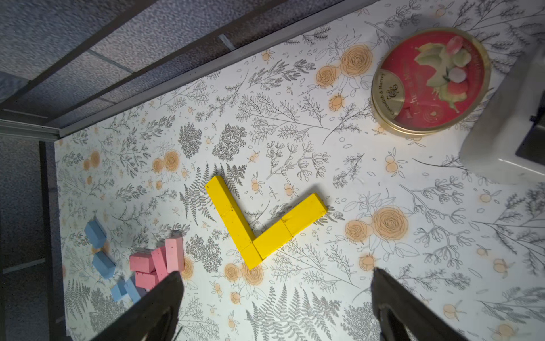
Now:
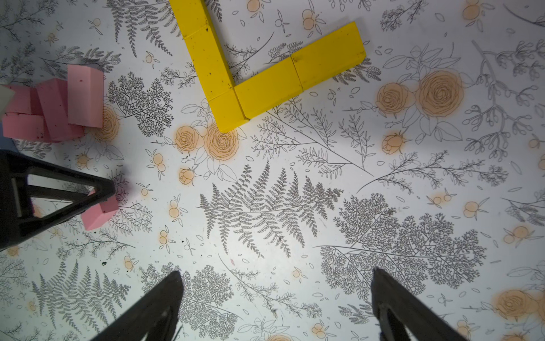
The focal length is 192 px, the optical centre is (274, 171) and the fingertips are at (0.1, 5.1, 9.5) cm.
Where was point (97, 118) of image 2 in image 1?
[181, 264]
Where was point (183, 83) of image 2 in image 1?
[224, 237]
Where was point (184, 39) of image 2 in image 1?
[221, 217]
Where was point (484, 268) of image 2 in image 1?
out of view
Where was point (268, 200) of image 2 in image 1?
[290, 311]
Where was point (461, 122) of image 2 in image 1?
[414, 241]
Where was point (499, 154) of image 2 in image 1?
[455, 263]
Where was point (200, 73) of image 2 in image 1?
[232, 235]
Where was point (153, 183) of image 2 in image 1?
[216, 304]
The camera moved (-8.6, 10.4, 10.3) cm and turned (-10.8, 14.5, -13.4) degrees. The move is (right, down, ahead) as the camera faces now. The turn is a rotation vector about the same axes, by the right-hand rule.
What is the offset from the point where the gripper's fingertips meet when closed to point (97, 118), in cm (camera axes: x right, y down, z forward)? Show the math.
In image 1: (181, 264)
Lens distortion: small, but non-square pixels can throw off triangulation
Estimated depth ~ 22.3 cm
Right of the camera ~ -20.7 cm
Down from the camera ~ -5.8 cm
From the fingertips = (right, down, depth) - fingertips = (-20.7, -5.8, 22.3) - (0.1, 5.1, 9.5) = (-20.8, -10.9, 12.8) cm
Between the fingers? no
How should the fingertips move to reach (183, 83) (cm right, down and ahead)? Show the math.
In image 1: (224, 237)
Lens distortion: small, but non-square pixels can throw off triangulation
Estimated depth ~ 21.1 cm
Right of the camera ~ -10.2 cm
Down from the camera ~ -9.1 cm
From the fingertips = (right, down, depth) - fingertips = (-10.2, -9.1, 21.1) - (0.1, 5.1, 9.5) = (-10.3, -14.2, 11.6) cm
Between the fingers? no
